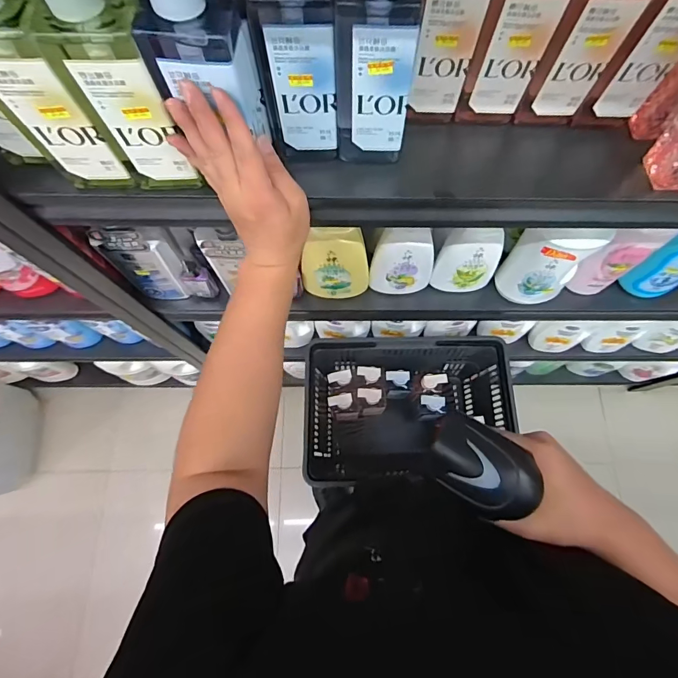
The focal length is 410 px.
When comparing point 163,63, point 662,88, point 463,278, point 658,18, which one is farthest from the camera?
point 463,278

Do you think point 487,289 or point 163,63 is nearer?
point 163,63

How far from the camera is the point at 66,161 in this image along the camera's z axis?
0.407 m

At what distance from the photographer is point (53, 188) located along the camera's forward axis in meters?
0.465

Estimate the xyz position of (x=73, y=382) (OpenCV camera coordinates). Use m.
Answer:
(-0.938, 0.149, 1.537)

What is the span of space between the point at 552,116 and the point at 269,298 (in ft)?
1.282

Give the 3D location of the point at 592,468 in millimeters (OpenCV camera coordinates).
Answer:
(1004, 508, 1618)

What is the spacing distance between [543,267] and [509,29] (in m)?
0.370

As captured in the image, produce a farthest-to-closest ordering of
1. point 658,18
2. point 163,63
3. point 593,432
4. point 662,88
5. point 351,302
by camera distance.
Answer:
point 593,432 → point 351,302 → point 662,88 → point 658,18 → point 163,63

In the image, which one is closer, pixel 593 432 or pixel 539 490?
pixel 539 490

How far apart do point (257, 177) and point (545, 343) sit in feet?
2.994

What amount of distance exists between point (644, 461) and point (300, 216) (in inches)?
91.51

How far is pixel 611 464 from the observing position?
4.990 feet

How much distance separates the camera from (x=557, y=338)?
0.995 metres

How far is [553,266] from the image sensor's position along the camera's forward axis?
631 mm

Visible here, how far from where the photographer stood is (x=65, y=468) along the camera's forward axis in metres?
1.588

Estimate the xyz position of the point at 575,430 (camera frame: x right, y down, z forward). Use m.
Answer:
(0.968, 0.371, 1.666)

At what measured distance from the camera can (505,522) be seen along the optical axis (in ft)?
1.208

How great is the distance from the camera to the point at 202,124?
1.088ft

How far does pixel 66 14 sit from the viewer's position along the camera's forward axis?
11.07 inches

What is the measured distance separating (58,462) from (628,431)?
8.025ft

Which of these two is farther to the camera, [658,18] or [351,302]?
[351,302]

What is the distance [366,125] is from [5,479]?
1642 millimetres
